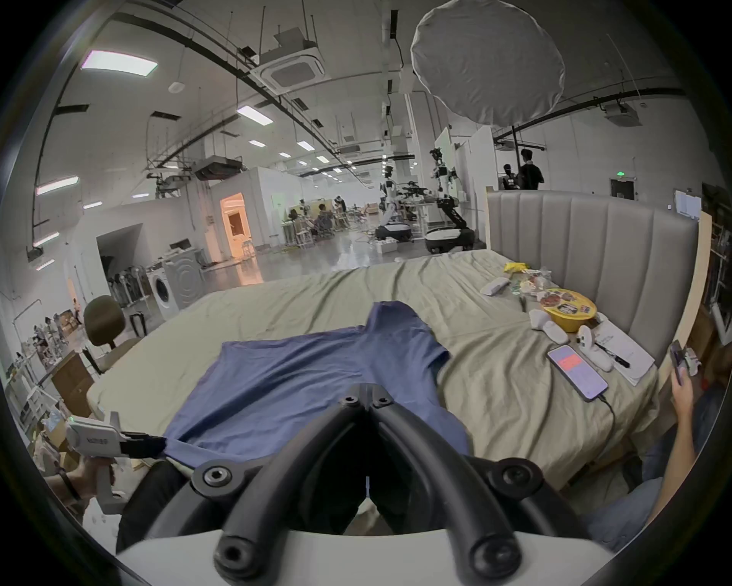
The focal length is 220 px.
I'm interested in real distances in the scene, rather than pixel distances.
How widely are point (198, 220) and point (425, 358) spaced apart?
8.735 m

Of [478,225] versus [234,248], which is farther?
[234,248]

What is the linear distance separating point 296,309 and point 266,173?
7.808 metres

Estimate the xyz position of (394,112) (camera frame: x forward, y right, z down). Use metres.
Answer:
(5.685, 0.971, -6.123)

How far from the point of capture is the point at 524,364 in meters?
0.369

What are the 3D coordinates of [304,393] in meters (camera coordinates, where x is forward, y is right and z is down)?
(0.410, -0.129, 0.209)

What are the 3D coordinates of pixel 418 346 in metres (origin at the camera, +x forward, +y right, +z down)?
(0.488, 0.122, 0.126)

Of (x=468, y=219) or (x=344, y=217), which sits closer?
(x=468, y=219)

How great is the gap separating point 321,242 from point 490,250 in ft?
18.878

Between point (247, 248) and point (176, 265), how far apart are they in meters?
4.749

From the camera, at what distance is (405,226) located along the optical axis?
4.110 metres

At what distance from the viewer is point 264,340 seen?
62.0 cm

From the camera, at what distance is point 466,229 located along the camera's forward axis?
9.035ft

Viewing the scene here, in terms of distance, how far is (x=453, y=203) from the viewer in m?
2.701

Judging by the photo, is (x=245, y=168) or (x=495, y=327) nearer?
(x=495, y=327)

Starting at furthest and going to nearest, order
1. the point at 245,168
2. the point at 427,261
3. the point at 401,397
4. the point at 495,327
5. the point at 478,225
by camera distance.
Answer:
the point at 245,168 → the point at 478,225 → the point at 427,261 → the point at 495,327 → the point at 401,397

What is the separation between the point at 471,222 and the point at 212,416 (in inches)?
162.37

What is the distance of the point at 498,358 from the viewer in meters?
0.411

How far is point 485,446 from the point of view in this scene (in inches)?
9.63

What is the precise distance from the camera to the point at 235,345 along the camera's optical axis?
0.609 metres

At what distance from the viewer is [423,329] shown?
543mm

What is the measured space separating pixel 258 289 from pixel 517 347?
124.3cm

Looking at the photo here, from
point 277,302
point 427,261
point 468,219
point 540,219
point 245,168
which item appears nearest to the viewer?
point 540,219
